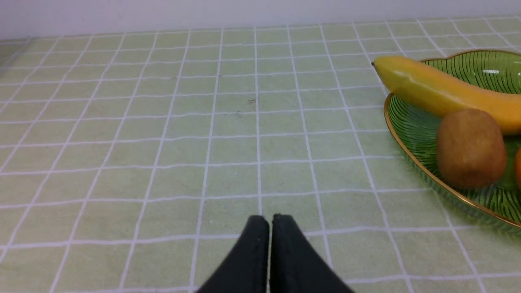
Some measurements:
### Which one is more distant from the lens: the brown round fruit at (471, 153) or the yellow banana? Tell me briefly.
The yellow banana is further.

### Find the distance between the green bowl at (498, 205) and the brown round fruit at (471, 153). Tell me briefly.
About 51 mm, straight-line.

